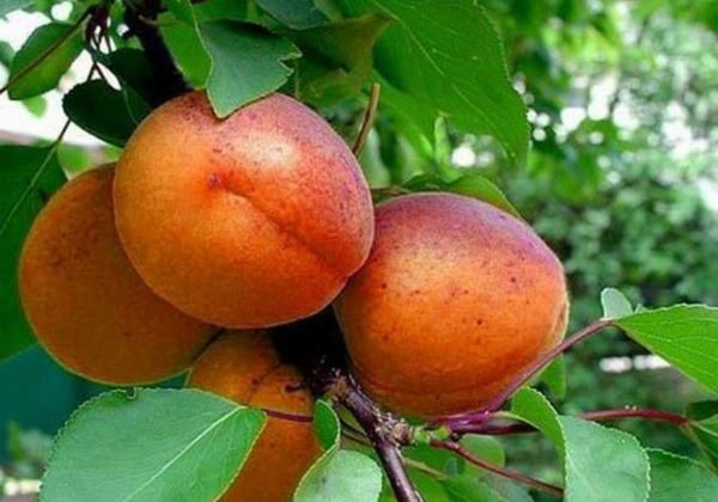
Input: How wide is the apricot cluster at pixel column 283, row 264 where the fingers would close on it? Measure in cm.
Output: 10.5
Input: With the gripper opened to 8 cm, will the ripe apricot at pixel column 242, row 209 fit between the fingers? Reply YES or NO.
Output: YES
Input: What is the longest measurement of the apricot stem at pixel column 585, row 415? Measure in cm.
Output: 4.8
